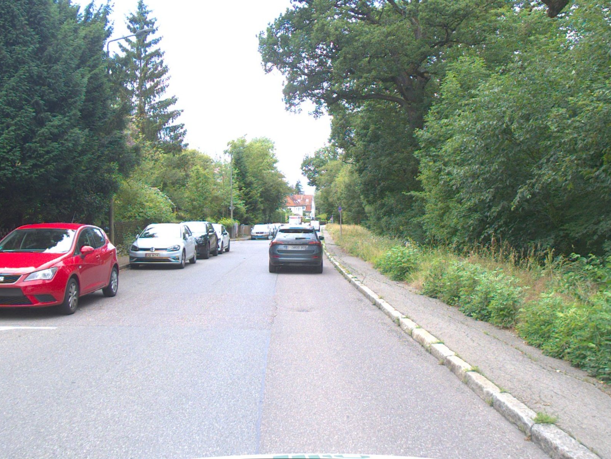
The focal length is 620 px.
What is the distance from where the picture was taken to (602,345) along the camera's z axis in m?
6.35

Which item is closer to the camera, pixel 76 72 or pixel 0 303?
pixel 0 303

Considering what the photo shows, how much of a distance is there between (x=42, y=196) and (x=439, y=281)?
10235mm

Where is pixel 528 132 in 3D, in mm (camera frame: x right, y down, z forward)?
(4962, -2049, 13872)

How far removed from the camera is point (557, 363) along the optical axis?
6.58 meters

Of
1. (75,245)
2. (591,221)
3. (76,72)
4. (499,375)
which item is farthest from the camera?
(76,72)

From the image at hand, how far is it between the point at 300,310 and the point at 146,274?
8016 mm

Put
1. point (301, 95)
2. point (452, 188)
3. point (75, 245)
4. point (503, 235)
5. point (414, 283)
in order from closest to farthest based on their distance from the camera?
point (75, 245)
point (414, 283)
point (503, 235)
point (452, 188)
point (301, 95)

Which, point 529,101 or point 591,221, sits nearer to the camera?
point 529,101

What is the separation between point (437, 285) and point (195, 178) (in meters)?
41.9

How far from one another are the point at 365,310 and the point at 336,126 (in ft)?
141

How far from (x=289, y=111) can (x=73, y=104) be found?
23456 mm

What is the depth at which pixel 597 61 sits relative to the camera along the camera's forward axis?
11232 millimetres

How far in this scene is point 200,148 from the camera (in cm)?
5956

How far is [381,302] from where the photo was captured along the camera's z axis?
38.3ft

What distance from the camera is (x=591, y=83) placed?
34.7 ft

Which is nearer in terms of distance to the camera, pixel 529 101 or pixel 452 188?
pixel 529 101

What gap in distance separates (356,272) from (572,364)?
12.0 metres

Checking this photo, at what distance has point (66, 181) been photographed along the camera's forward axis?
15807 millimetres

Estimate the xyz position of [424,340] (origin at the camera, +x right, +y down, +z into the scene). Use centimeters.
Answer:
(154, 137, 806)

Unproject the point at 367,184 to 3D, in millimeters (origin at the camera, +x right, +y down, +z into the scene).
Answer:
(4092, -2861, 41089)

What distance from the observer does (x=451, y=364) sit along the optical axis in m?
6.87

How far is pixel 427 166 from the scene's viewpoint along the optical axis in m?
21.8
